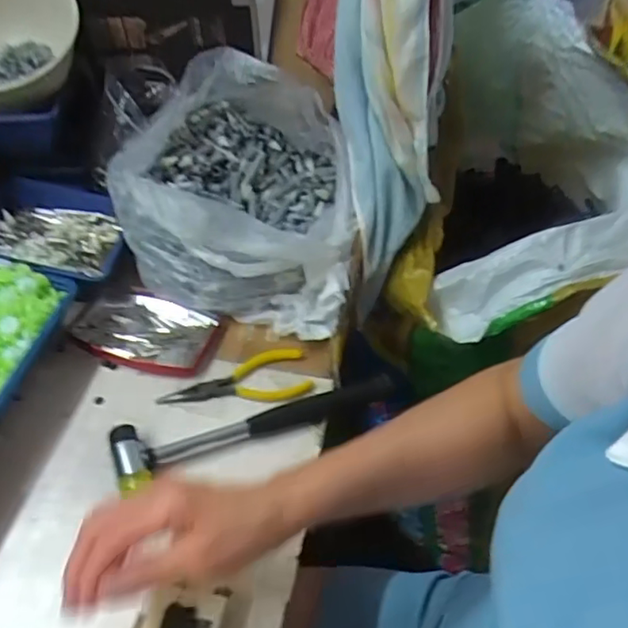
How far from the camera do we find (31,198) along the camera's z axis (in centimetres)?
60.8

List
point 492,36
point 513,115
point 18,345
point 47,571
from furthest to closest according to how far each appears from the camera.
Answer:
point 513,115 → point 492,36 → point 18,345 → point 47,571

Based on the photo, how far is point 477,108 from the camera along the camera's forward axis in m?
0.769

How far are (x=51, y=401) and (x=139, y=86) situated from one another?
1.156ft

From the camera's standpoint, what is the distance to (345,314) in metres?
0.533

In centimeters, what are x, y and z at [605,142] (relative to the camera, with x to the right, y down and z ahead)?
(32.5, -19.2, 67.1)

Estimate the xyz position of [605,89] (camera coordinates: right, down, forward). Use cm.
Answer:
(30.8, -23.8, 63.5)

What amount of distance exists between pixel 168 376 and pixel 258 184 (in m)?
0.219

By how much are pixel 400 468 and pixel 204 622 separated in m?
0.152

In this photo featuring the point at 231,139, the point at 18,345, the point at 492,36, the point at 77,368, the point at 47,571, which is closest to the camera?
the point at 47,571

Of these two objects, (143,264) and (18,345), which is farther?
(143,264)

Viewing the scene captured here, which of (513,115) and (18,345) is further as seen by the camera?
(513,115)

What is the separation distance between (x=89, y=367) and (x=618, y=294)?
1.347 ft

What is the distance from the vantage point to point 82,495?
17.34 inches

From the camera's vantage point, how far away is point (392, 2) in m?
0.452

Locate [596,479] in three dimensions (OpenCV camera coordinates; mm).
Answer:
(117, 68, 248)

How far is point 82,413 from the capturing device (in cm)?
48.6

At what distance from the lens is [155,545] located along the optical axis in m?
0.314

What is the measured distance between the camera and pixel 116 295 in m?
0.570

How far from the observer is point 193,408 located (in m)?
0.496

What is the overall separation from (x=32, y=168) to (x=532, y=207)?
24.38 inches

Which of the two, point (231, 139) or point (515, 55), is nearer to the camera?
point (231, 139)

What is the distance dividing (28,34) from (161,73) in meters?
0.191
